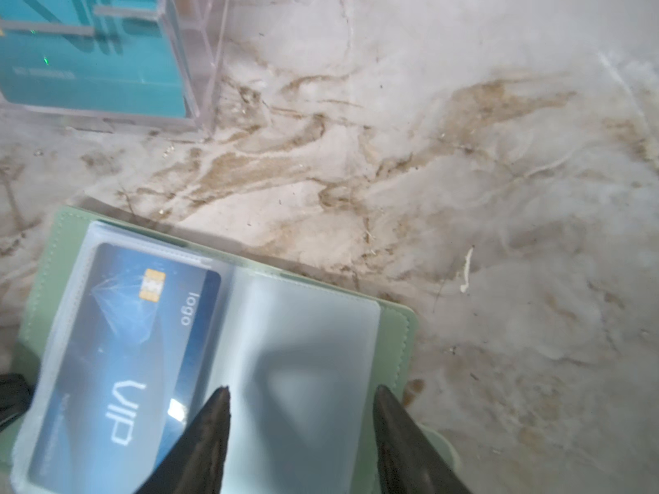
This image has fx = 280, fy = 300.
Prompt: I'd like the distance from the camera to the dark blue credit card located at (x=127, y=342). Answer in a sentence.
Response: Relative to the camera, the dark blue credit card located at (x=127, y=342) sits at a depth of 0.100 m.

Prompt: What's the camera depth reading for point (x=617, y=311)? Answer in a sentence.
Response: From the lens, point (x=617, y=311) is about 0.128 m away.

Prompt: Need depth of point (x=425, y=254) from the camera. Answer in a sentence.
Response: The picture puts point (x=425, y=254) at a depth of 0.125 m.

Prompt: Please report the distance between the lens and point (x=632, y=25). Answer in a sentence.
Response: The camera sees point (x=632, y=25) at a depth of 0.146 m.

